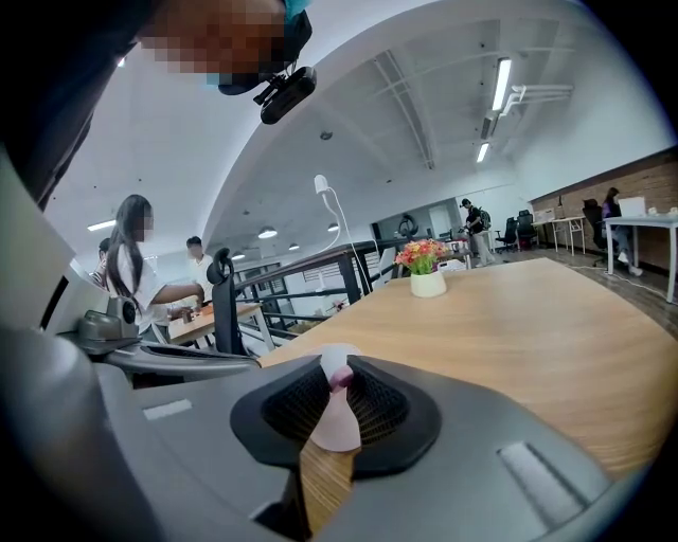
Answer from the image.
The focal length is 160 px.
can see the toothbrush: No.
the desk @ (199, 327) depth estimate (feet): 3
3D dist the surface at (449, 155) to the surface at (232, 149) (feet): 18
